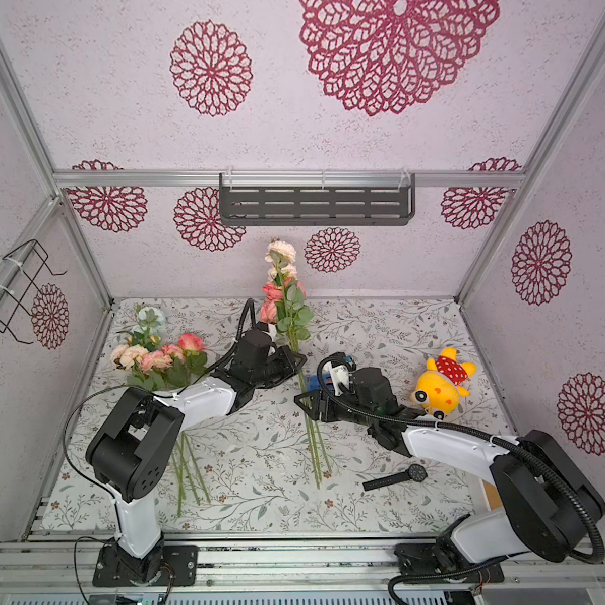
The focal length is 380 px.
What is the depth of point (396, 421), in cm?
67.1
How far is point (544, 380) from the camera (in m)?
0.926
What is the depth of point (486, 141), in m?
0.899
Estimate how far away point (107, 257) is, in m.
1.151
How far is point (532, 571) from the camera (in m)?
0.756
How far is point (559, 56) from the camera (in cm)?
76.7
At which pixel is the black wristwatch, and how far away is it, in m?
(417, 472), 0.873 m
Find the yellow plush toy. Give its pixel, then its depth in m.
(439, 389), 0.933 m
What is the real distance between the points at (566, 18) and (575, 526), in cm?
90.5
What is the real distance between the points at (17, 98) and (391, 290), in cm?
112.1
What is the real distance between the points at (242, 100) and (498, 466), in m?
0.841
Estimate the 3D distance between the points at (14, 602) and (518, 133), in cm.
147.3
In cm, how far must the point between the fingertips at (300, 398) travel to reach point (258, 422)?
15.7
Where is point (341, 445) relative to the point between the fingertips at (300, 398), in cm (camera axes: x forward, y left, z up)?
5.2, -10.5, -12.4
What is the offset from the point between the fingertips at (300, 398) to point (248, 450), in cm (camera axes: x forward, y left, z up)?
4.8, 12.3, -13.5
